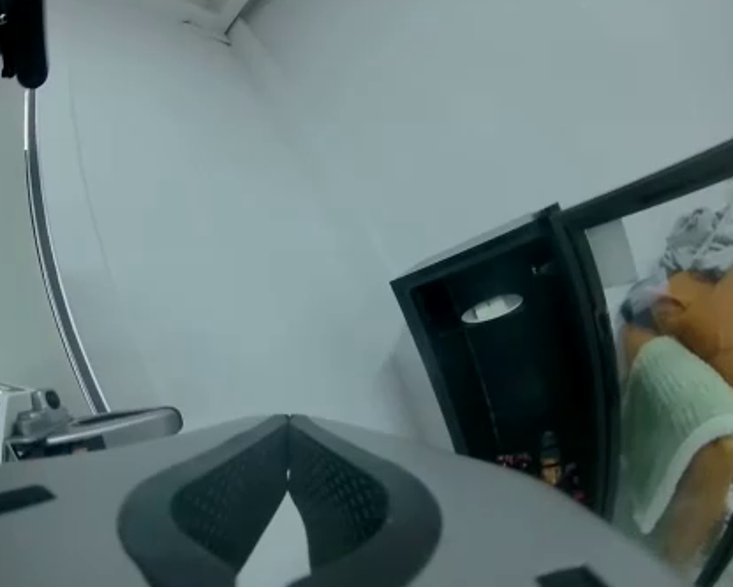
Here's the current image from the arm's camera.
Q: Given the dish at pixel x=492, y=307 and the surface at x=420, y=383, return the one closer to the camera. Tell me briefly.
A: Looks like the dish at pixel x=492, y=307.
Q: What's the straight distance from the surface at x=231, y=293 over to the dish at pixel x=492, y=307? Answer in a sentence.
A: That's roughly 67.7 cm.
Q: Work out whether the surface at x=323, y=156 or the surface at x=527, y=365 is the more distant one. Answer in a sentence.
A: The surface at x=323, y=156 is the farther one.
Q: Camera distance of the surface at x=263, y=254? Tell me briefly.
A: Around 80.7 cm.
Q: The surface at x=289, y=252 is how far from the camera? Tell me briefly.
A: Looks like 91.7 cm.
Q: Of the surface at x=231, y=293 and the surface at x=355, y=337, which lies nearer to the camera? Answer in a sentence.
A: The surface at x=231, y=293 is the nearer one.
